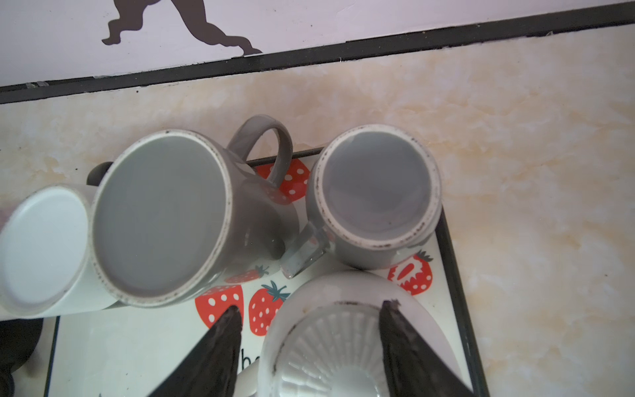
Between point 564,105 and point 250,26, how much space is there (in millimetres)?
311

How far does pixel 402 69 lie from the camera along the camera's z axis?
22.3 centimetres

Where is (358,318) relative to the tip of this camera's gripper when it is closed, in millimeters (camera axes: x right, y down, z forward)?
(22, 2, 1)

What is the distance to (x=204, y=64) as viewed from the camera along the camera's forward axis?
29.0cm

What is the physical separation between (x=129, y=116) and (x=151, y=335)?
0.234 metres

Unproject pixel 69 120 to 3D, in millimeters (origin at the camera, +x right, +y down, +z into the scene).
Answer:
(-315, -84, 293)

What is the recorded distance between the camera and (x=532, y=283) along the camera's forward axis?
0.164m

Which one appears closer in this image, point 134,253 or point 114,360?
point 134,253

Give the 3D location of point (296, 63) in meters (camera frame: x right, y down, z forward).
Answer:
(-0.014, -0.138, 0.262)

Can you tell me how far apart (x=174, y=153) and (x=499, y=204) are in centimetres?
23.1

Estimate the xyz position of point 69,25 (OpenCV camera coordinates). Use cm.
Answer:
(-28.1, -18.0, 26.1)

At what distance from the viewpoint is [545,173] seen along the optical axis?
0.585 feet

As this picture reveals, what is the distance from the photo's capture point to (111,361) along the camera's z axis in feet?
0.677

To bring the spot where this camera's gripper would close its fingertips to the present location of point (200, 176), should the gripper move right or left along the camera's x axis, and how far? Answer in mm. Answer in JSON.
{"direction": "left", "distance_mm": 47}

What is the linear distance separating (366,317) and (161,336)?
20.7 cm

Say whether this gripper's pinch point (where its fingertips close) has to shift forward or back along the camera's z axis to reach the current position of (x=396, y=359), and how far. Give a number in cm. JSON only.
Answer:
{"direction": "back", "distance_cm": 1.7}

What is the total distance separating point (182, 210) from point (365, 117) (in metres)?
0.180

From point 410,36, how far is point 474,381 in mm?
293

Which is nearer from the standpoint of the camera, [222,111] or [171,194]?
[171,194]

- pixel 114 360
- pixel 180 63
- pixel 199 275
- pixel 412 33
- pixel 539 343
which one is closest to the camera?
pixel 199 275

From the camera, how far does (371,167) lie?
0.099m

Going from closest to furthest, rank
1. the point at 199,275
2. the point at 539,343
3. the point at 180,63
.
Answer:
1. the point at 199,275
2. the point at 539,343
3. the point at 180,63

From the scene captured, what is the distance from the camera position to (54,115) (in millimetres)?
300

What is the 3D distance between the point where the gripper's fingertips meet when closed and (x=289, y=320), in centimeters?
1.4

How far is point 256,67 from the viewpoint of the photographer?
0.273m

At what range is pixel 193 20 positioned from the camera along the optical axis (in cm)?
25.2
